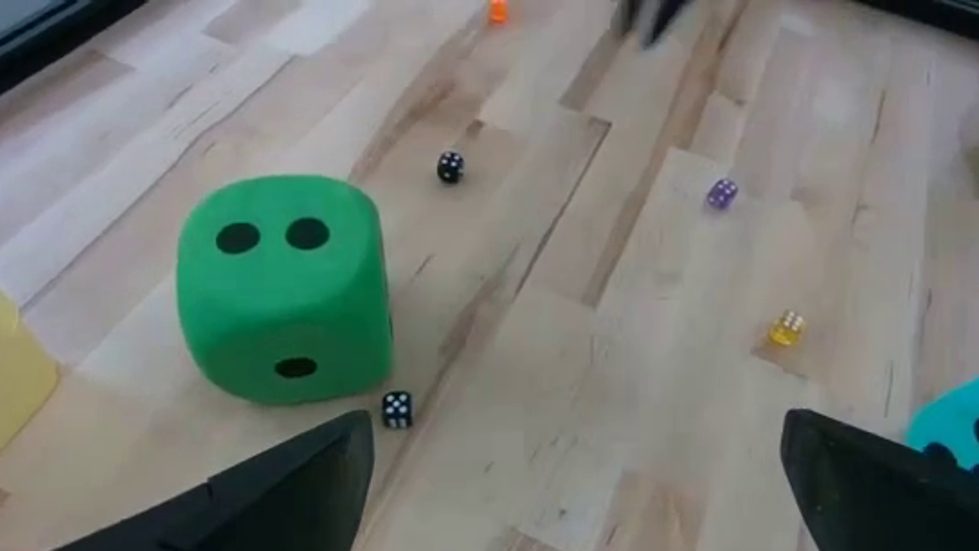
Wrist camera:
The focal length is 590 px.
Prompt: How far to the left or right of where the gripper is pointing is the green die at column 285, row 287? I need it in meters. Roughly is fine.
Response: left by 0.10 meters

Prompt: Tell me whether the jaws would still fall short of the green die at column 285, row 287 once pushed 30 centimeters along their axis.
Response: no

